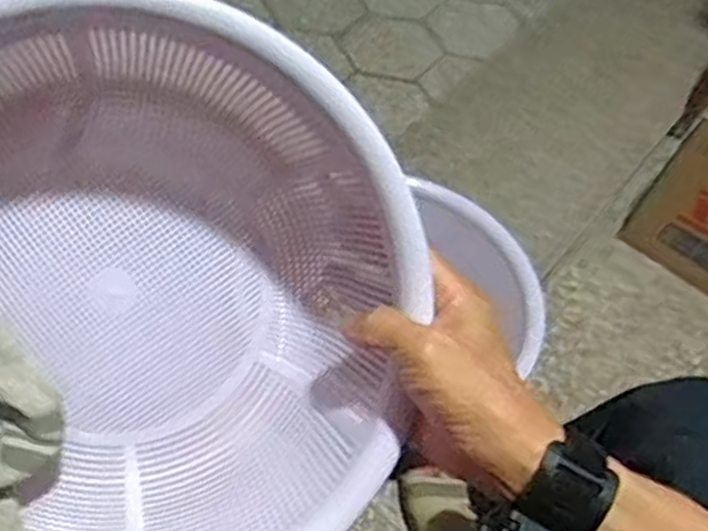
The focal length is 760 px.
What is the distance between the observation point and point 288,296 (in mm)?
510

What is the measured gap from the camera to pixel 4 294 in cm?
46.9

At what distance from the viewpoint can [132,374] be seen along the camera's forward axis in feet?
1.662

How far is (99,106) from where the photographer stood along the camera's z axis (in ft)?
1.488

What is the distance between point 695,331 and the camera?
1127 millimetres

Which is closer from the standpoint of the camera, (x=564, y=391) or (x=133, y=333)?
(x=133, y=333)

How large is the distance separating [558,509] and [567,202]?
0.834 metres

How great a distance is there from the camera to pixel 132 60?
1.445 ft

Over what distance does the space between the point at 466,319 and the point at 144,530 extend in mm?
242

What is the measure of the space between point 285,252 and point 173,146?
4.01 inches

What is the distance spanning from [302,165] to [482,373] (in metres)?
0.167

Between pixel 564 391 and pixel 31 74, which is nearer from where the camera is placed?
pixel 31 74

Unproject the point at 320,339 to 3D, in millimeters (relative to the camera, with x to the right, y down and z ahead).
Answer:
(-24, 50, 510)

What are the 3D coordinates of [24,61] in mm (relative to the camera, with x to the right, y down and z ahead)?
(-198, -123, 429)

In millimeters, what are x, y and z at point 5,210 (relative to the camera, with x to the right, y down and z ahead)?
(-226, -36, 462)

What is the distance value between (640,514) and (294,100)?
0.856ft

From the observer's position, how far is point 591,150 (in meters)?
1.223

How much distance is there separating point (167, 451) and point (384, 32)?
105.4 centimetres

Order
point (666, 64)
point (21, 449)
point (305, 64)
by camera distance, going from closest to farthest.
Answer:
point (305, 64), point (21, 449), point (666, 64)

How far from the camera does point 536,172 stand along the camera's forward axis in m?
1.182

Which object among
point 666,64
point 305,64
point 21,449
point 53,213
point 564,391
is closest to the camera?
point 305,64

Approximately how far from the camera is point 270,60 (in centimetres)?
37.7

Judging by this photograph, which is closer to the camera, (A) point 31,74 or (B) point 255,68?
(B) point 255,68
